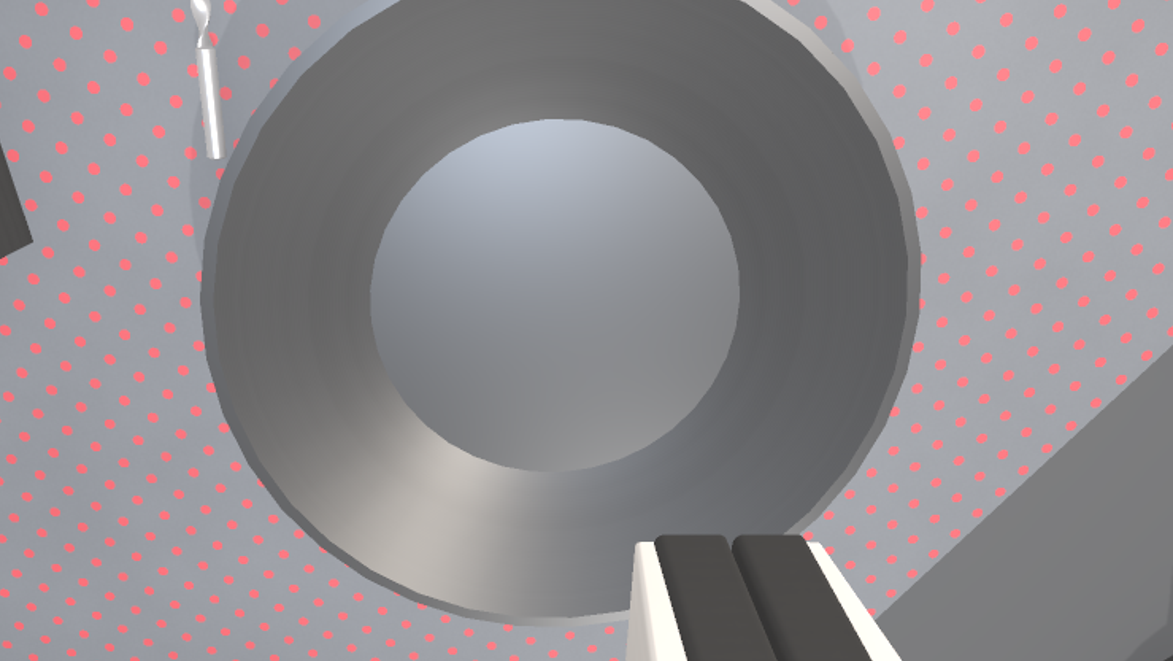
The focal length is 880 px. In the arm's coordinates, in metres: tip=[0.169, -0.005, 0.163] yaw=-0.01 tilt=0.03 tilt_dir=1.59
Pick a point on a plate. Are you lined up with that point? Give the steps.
Plate: pixel (557, 288)
Spot straight below the gripper: (611, 320)
Error right in the image ≈ -0.014 m
Error up in the image ≈ 0.008 m
Image right, in the arm's axes = (cos(yaw), sin(yaw)) = (cos(-0.01), sin(-0.01)) = (1.000, -0.010)
Image up, in the arm's axes = (-sin(yaw), cos(yaw)) = (0.010, 1.000)
Move = error right × image right + error up × image up = -0.014 × (1.000, -0.010) + 0.008 × (0.010, 1.000) = (-0.014, 0.008) m
Target = tip + move = (0.169, -0.005) + (-0.014, 0.008) = (0.155, 0.003) m
Distance to move = √((-0.014)² + 0.008²) = 0.016 m
Lined up (within 0.02 m)? 0.016 < 0.02, so yes
